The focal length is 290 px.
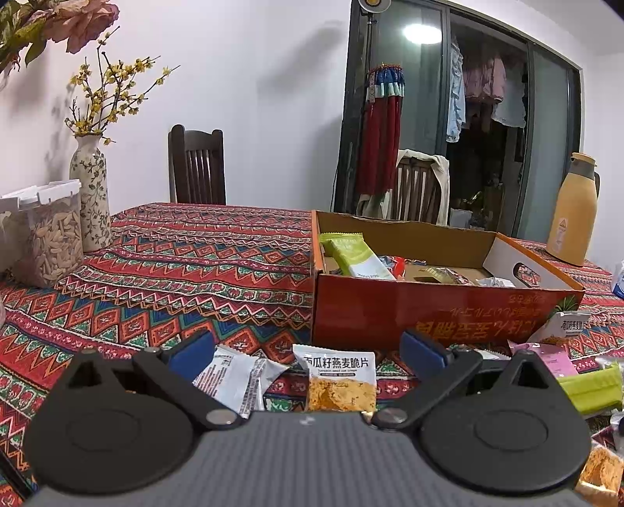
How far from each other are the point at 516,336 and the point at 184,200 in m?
0.931

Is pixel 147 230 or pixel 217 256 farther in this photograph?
pixel 147 230

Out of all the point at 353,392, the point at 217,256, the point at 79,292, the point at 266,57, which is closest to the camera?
the point at 353,392

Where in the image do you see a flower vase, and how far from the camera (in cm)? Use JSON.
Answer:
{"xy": [92, 191], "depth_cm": 35.8}

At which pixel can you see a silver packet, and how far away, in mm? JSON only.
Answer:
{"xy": [234, 378], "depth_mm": 178}

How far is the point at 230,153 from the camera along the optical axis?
1.390 metres

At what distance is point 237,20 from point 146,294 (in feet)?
4.789

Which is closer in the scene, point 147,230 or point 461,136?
point 147,230

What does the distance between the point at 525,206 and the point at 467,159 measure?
1.426m

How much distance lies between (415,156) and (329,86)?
0.766 metres

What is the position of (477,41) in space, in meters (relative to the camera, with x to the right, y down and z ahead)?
(1.665, -2.155, 1.885)

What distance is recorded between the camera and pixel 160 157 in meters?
0.762

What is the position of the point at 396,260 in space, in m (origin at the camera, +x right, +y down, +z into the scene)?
(0.112, 0.001, 0.363)

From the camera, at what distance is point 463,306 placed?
224 mm

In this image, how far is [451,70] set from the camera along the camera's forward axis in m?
1.988

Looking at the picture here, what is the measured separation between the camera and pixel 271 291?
13.05 inches

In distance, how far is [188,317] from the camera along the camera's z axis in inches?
10.21

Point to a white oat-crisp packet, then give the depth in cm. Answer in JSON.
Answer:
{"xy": [341, 378], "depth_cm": 19.5}

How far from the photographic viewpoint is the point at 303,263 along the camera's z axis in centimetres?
41.6

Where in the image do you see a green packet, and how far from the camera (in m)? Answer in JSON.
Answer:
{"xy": [356, 256], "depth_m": 0.313}

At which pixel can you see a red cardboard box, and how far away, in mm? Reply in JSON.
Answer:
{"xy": [436, 316], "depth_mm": 228}

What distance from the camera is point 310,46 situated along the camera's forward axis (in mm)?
1615
